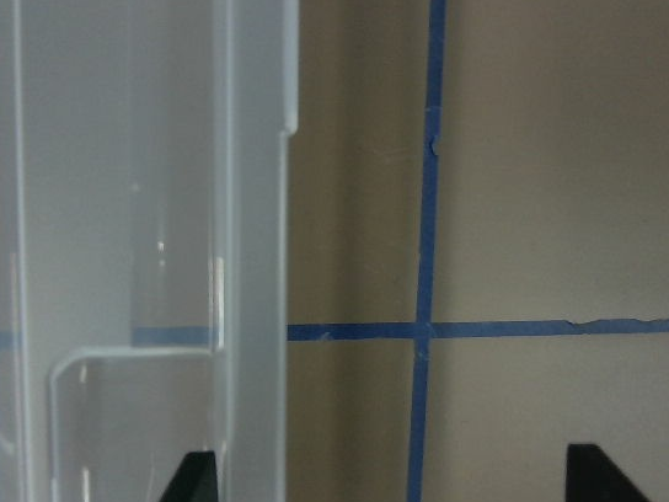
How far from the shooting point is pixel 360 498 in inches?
13.92

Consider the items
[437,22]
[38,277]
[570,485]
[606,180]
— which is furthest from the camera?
[606,180]

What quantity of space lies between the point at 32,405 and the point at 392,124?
0.824 ft

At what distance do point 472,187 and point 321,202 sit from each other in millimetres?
96

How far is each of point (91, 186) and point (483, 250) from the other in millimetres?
230

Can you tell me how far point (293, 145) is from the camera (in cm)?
32.4

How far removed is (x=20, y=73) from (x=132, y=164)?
6.9 cm

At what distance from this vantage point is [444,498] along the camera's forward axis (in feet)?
1.202

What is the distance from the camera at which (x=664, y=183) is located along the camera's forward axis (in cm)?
37.9

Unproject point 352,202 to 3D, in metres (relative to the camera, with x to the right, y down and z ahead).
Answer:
(0.011, -0.029, 0.334)

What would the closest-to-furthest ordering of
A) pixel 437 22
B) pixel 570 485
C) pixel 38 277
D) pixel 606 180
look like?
pixel 570 485, pixel 38 277, pixel 437 22, pixel 606 180

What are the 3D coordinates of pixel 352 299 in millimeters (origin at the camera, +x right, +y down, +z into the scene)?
(11, 29, 340)

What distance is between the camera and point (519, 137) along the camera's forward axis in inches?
13.89

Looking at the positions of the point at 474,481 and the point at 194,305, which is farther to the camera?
the point at 474,481

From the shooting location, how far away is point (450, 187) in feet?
1.137

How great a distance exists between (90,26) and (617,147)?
0.324 meters

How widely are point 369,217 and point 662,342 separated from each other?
0.760ft

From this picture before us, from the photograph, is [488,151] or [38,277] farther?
[488,151]

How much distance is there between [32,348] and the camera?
11.96 inches

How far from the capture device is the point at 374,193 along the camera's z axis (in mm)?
337

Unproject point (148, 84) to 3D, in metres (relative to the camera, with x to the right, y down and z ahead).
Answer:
(-0.099, -0.089, 0.304)

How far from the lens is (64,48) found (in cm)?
29.4
